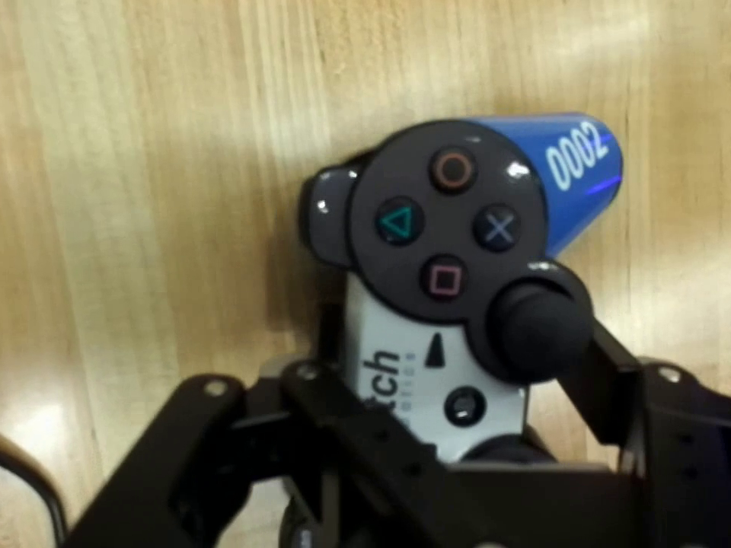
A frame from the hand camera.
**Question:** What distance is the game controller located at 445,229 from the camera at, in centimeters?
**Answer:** 13.0

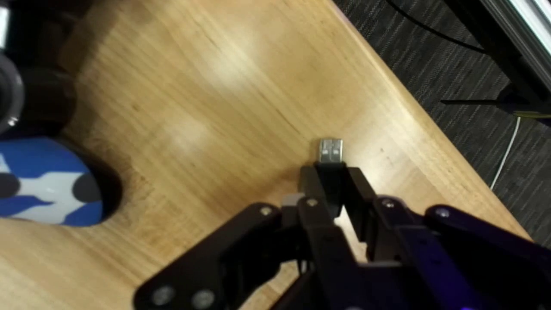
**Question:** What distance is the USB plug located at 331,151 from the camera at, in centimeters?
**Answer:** 16.9

